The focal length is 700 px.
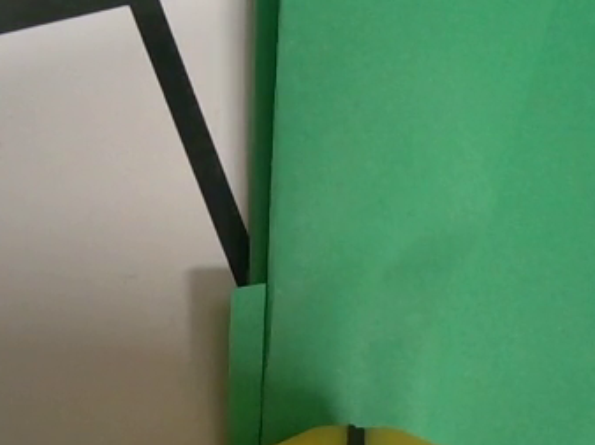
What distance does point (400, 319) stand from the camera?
98 mm

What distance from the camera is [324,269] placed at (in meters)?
0.09

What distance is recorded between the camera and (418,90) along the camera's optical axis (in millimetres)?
98

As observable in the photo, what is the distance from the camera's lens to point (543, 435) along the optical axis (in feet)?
0.38

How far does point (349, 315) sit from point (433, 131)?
0.03 metres

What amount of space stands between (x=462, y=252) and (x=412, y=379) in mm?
20

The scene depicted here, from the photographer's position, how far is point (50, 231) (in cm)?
7.9

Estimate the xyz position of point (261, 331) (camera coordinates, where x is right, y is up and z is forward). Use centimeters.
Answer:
(-0.5, -1.4, 9.0)

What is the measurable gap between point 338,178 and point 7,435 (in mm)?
49

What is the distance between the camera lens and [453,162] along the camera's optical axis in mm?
102

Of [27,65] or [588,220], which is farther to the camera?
[588,220]

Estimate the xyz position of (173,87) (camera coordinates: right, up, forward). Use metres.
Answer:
(-0.015, 0.017, 0.087)

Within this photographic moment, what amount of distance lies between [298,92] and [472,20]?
3.3cm

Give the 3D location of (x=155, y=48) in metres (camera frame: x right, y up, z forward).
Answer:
(-0.017, 0.021, 0.086)

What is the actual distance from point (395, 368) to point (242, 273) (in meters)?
0.03

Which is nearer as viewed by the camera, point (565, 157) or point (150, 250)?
point (150, 250)

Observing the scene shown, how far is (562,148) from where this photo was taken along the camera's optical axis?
119 mm

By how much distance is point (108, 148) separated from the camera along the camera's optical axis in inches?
3.25

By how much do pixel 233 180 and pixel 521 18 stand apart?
56 mm

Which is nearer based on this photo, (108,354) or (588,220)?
(108,354)

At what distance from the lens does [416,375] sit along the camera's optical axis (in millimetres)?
100
